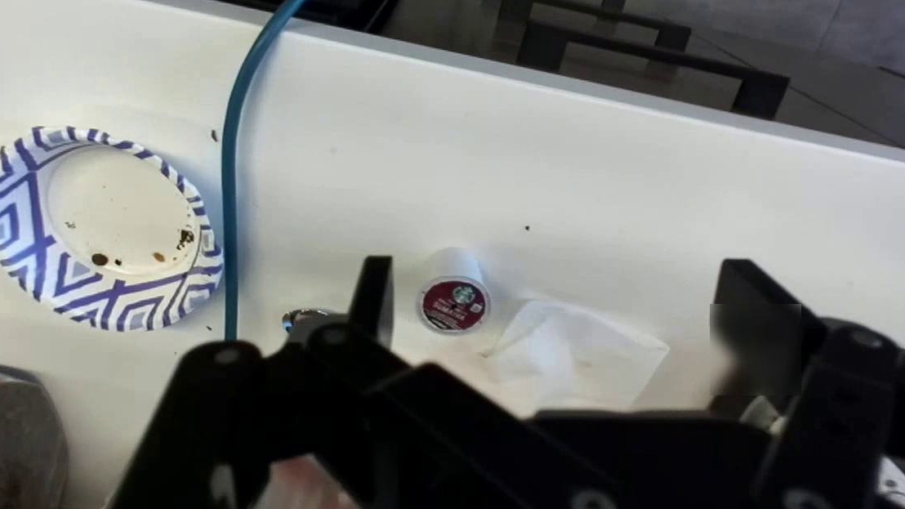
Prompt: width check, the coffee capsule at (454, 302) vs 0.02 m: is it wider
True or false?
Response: True.

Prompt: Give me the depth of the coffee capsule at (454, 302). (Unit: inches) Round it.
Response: Roughly 15 in.

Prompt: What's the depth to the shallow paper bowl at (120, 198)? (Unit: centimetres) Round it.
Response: About 41 cm from the camera.

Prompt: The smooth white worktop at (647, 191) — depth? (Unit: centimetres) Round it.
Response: The depth is 40 cm.

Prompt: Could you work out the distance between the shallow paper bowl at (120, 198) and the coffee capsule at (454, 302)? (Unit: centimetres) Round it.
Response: Just about 24 cm.

